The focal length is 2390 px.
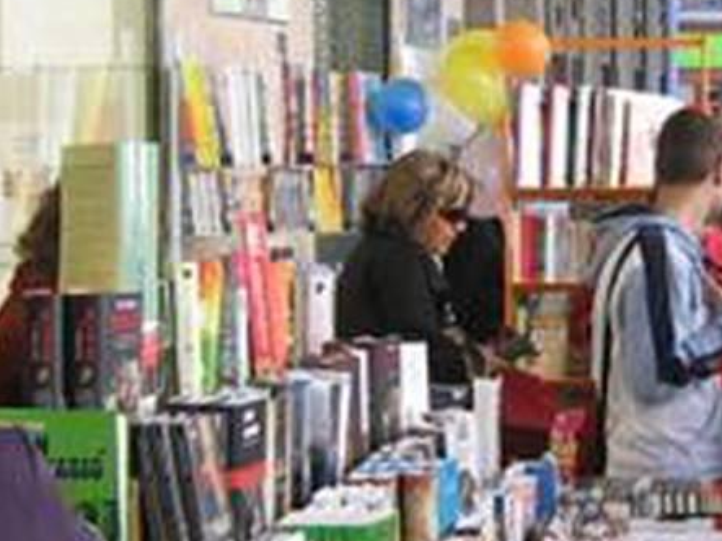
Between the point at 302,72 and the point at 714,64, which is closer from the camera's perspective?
the point at 302,72

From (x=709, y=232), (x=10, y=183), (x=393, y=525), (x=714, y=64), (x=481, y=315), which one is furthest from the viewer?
(x=714, y=64)

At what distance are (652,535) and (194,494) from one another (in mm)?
1225

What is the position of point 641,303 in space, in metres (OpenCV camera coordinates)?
(0.69, 0.08, 5.88)

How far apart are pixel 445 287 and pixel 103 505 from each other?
13.4ft

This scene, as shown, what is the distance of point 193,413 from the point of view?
12.8ft

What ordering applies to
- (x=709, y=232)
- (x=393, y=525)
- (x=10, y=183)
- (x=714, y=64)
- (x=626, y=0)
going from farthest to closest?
(x=714, y=64), (x=626, y=0), (x=709, y=232), (x=10, y=183), (x=393, y=525)

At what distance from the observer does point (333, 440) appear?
15.0 feet

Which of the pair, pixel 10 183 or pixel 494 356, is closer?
pixel 10 183

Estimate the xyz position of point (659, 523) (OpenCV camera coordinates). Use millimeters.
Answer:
(603, 514, 4826)

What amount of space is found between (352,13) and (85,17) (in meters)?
3.33

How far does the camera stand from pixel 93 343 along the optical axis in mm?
3808

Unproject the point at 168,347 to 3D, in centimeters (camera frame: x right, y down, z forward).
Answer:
(-35, 14, 441)

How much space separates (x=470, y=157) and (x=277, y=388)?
16.5 feet

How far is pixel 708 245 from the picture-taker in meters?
7.30

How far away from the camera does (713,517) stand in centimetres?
498

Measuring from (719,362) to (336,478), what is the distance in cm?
169

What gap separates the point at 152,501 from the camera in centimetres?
374

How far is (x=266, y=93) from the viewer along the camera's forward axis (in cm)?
703

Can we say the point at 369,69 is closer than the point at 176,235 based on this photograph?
No

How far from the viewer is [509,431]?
7.27m

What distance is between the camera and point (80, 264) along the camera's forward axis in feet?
13.3

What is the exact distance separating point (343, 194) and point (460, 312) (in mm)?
1336
